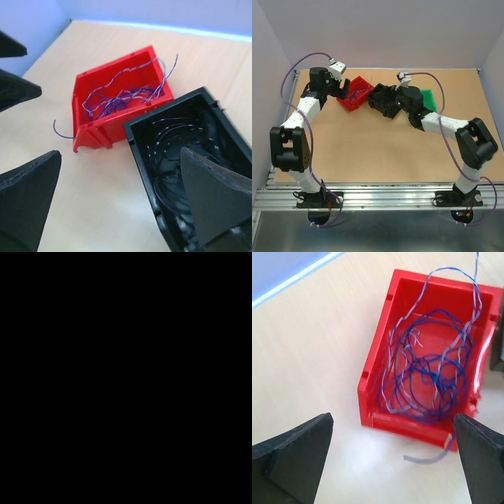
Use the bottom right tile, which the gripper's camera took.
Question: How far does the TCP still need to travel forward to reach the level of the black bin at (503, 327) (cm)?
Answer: 12 cm

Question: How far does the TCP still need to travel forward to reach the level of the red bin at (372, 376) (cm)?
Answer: 9 cm

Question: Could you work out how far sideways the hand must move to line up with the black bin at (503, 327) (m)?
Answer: 0.11 m to the right

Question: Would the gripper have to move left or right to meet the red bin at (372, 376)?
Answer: Left

